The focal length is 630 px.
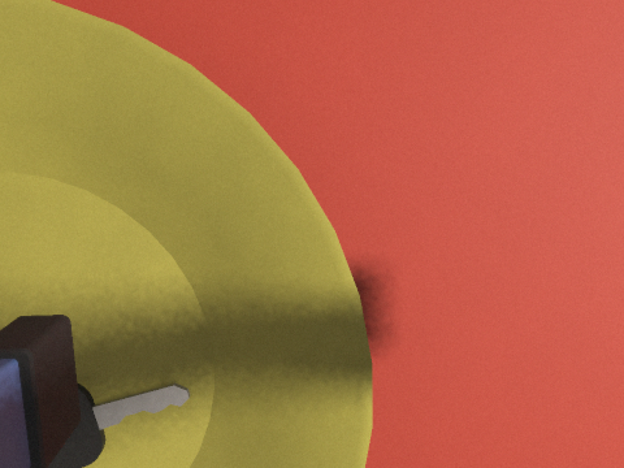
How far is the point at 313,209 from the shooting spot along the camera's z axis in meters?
0.148

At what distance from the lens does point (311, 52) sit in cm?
16.7

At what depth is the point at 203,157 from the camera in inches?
6.06

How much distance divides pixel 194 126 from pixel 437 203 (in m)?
0.069

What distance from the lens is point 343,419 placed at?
15.8cm

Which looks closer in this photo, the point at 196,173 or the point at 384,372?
the point at 196,173

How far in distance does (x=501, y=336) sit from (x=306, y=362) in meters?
0.058

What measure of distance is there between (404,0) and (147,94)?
0.072 meters

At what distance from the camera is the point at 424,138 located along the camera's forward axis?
170mm

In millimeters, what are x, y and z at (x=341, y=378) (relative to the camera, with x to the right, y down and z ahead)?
(7, 36, 157)

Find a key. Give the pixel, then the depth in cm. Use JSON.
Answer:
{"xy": [107, 416], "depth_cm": 17.4}

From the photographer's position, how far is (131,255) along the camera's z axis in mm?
170

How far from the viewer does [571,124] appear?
6.70 inches

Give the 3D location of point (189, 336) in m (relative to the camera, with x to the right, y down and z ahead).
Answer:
(-0.034, 0.028, 0.173)

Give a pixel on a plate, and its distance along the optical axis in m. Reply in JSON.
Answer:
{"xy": [125, 238], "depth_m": 0.169}

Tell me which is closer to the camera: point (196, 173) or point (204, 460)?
point (196, 173)

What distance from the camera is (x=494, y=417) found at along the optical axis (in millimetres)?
182

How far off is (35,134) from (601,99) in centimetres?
15.0
